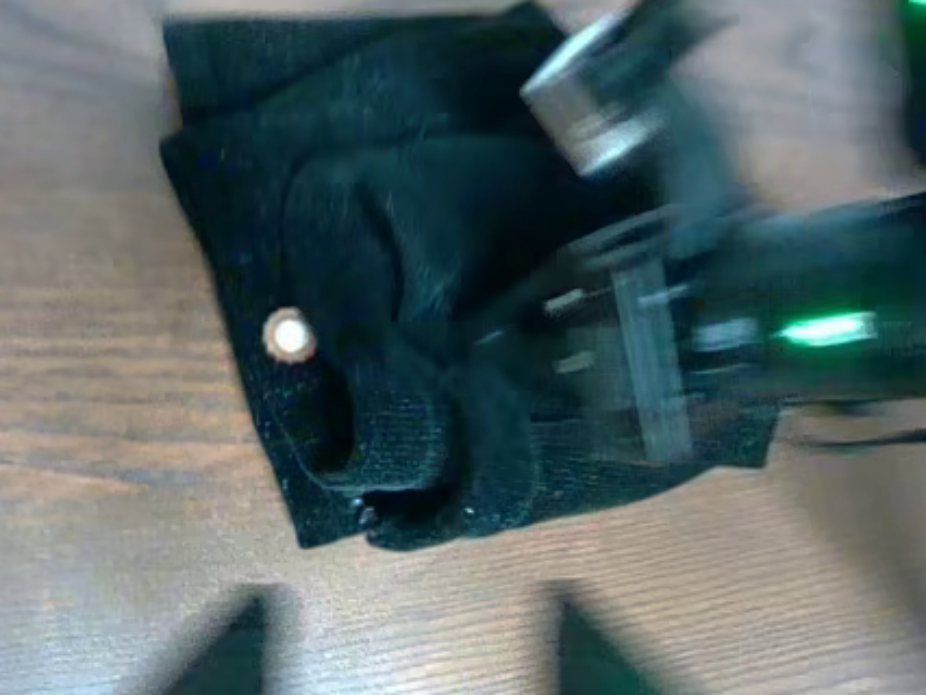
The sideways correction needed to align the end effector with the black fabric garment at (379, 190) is 0.8 cm to the left.
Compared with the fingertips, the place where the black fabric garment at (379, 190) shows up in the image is higher.
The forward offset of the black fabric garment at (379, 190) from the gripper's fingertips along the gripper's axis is 25.6 cm.
